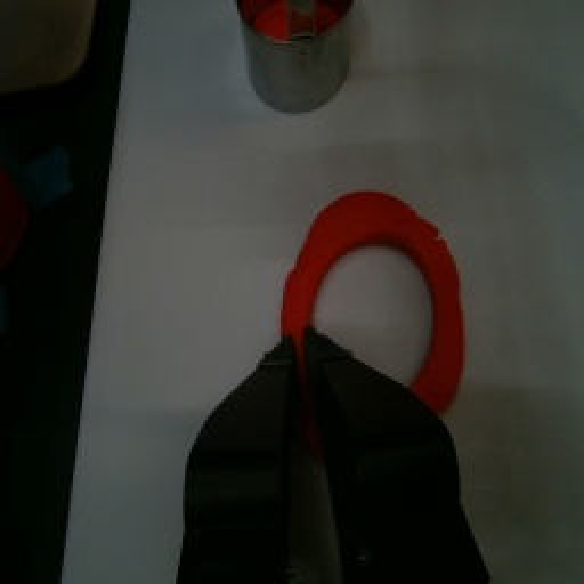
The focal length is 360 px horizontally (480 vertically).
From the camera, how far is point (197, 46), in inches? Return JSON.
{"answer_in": 7.7}
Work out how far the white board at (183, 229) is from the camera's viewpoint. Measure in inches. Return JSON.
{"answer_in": 6.7}
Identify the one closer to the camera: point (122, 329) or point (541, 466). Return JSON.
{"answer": "point (541, 466)"}
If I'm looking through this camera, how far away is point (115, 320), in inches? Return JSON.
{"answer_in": 6.3}
